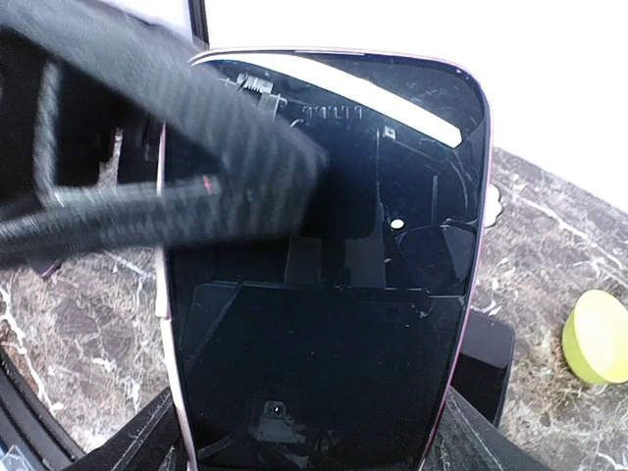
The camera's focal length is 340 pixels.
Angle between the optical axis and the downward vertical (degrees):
40°
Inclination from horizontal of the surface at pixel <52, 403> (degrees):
0°
